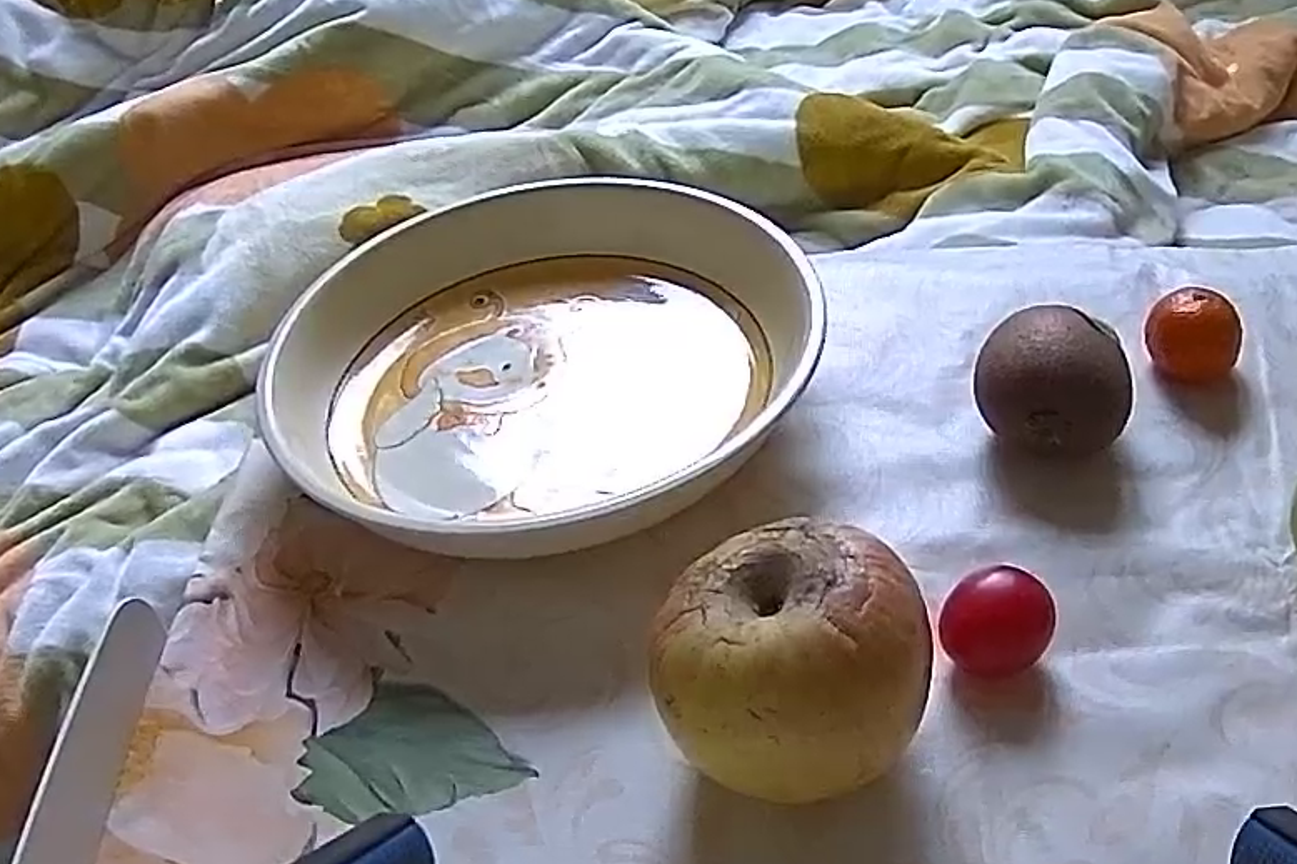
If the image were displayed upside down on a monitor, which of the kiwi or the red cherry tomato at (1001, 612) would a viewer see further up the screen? the red cherry tomato
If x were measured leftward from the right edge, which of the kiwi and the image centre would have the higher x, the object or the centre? the centre
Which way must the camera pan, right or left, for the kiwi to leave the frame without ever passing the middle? left
